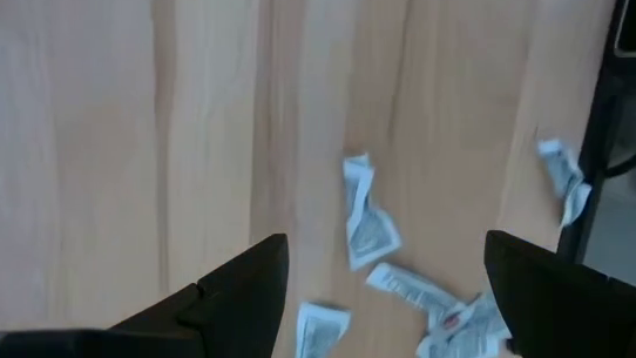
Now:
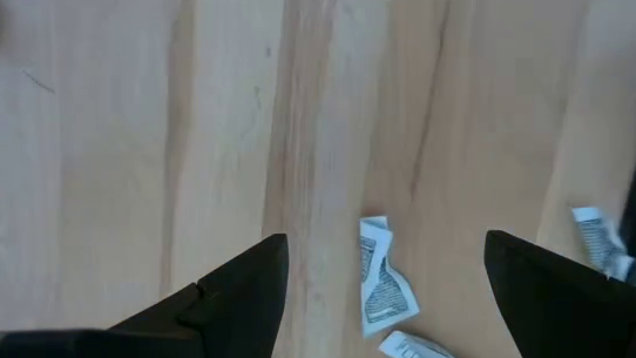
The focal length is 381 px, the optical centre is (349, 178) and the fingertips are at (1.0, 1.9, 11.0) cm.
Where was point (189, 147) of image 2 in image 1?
[177, 98]
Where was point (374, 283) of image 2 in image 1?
[359, 219]
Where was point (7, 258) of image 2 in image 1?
[9, 209]
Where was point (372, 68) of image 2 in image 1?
[349, 14]
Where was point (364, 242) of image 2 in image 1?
[348, 180]
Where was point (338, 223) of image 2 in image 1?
[323, 163]
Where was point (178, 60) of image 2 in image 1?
[161, 10]
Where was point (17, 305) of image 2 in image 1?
[21, 254]
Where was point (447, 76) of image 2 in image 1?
[419, 21]
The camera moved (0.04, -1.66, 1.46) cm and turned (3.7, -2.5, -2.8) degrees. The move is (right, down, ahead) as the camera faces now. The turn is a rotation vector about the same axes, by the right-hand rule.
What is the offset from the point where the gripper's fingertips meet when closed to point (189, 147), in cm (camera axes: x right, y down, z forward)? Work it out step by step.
Match in image 1: (177, 98)
Lens distortion: small
Without the rotation = (177, 98) rotated by (-3.7, 2.5, 2.8) degrees = (202, 117)
Parallax in y = 117 - 147 = -30 px
Pixels from centre = 117 - 178 = -61 px
Depth = (focal length × move down - pixels from centre × move ahead) / parallax = (381 × (-1.66) - (-61) × 1.46) / (-30) = (-632.46 - (-89.06)) / (-30) = -543.4 / (-30) = 18.1 cm
Right of the camera = (x - centre x) × depth / focal length = (189 - 349) × 18.1 / 381 = -7.6 cm
Down from the camera = (y - centre y) × depth / focal length = (147 - 178) × 18.1 / 381 = -1.5 cm
Offset = (right, down, depth) - fingertips = (-7.6, -1.5, 18.1) - (1.0, 1.9, 11.0) = (-8.6, -3.4, 7.1) cm
Is that point where the fingertips would close? no
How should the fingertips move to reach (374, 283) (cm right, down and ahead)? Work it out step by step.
Match in image 1: (359, 219)
Lens distortion: small
Without the rotation = (359, 219) rotated by (-3.7, 2.5, 2.8) degrees = (373, 245)
Parallax in y = 245 - 283 = -38 px
Pixels from centre = 245 - 178 = 67 px
Depth = (focal length × move down - pixels from centre × move ahead) / parallax = (381 × (-1.66) - 67 × 1.46) / (-38) = (-632.46 - 97.82) / (-38) = -730.28 / (-38) = 19.2 cm
Right of the camera = (x - centre x) × depth / focal length = (374 - 349) × 19.2 / 381 = 1.3 cm
Down from the camera = (y - centre y) × depth / focal length = (283 - 178) × 19.2 / 381 = 5.3 cm
Offset = (right, down, depth) - fingertips = (1.3, 5.3, 19.2) - (1.0, 1.9, 11.0) = (0.3, 3.4, 8.2) cm
Is that point where the fingertips would close? no
